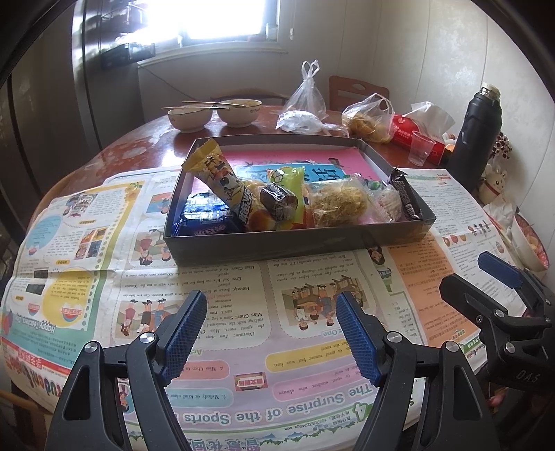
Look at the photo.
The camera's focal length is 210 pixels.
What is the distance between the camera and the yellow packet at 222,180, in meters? 0.178
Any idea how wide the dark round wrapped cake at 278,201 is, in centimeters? 2.7
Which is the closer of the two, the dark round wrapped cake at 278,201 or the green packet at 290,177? dark round wrapped cake
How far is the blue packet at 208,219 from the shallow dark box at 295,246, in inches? 3.3
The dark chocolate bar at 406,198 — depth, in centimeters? 21.3
